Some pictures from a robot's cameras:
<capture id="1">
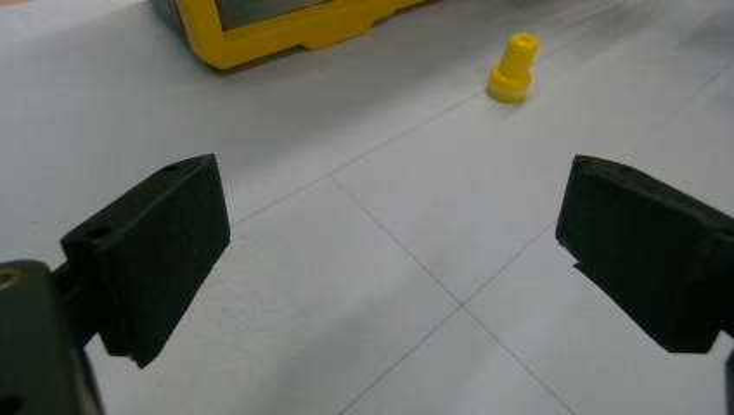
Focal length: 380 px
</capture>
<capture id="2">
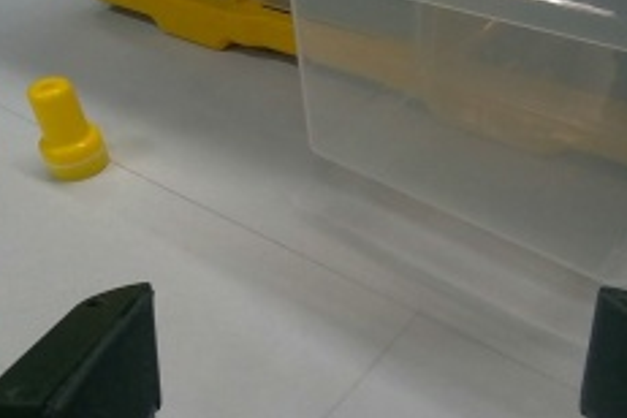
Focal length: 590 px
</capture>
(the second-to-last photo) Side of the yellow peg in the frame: right.
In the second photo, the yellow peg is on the left.
